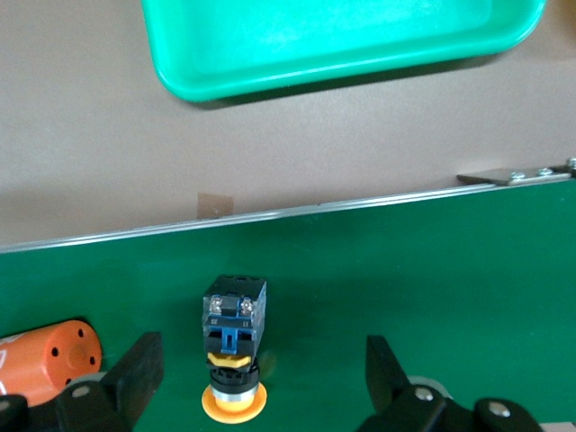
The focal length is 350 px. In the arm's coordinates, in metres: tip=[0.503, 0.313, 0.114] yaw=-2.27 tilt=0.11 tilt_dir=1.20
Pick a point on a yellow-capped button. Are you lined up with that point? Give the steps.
Yellow-capped button: pixel (233, 346)
Spot straight below the gripper: (280, 302)
Offset right in the image ~ -0.019 m
Offset up in the image ~ -0.007 m
Image right, in the arm's axes = (cos(yaw), sin(yaw)) = (cos(-2.27), sin(-2.27)) = (-0.644, -0.765)
Image up, in the arm's axes = (-sin(yaw), cos(yaw)) = (0.765, -0.644)
Move = offset right * image right + offset up * image up = -0.019 * (-0.644, -0.765) + (-0.007) * (0.765, -0.644) = (0.007, 0.019) m
New position = tip + move = (0.503, 0.313) + (0.007, 0.019) = (0.510, 0.332) m
Length of the move = sqrt(0.007**2 + 0.019**2) = 0.02025 m
Lined up (within 0.02 m)? 0.02025 >= 0.02, so no
